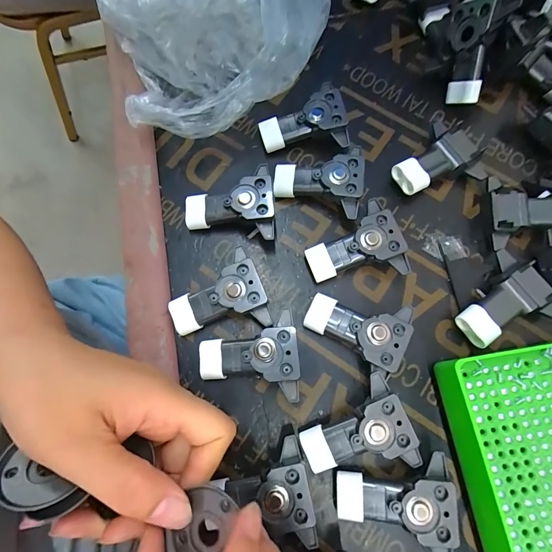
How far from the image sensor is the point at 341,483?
20.1cm

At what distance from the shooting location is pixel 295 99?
0.30 meters

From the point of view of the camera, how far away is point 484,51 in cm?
25.0

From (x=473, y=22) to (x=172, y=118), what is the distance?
231 mm

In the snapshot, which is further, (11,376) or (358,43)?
(358,43)

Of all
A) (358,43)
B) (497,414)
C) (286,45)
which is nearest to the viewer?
(497,414)

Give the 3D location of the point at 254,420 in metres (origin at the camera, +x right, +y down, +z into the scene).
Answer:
(-0.015, 0.097, 0.220)

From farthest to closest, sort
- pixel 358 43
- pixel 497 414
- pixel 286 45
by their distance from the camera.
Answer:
pixel 358 43, pixel 286 45, pixel 497 414

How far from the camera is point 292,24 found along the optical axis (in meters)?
0.25

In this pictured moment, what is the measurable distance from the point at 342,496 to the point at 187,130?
260mm

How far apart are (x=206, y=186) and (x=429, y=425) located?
0.24m

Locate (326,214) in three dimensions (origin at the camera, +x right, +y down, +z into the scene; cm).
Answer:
(3.9, -4.8, 25.7)

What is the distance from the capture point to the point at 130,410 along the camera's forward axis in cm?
15.6

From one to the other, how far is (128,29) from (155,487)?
0.30 metres

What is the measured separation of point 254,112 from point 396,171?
0.13 m

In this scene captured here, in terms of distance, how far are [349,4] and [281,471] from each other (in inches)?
15.60

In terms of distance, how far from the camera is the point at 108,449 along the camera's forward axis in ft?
0.48

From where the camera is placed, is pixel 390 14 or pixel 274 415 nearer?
pixel 274 415

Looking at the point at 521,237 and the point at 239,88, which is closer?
the point at 239,88

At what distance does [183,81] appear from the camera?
10.21 inches

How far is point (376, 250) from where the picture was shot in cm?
22.3

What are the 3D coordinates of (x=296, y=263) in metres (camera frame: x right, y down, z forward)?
(0.015, -0.009, 0.246)

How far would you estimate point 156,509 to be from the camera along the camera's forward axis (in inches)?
5.75
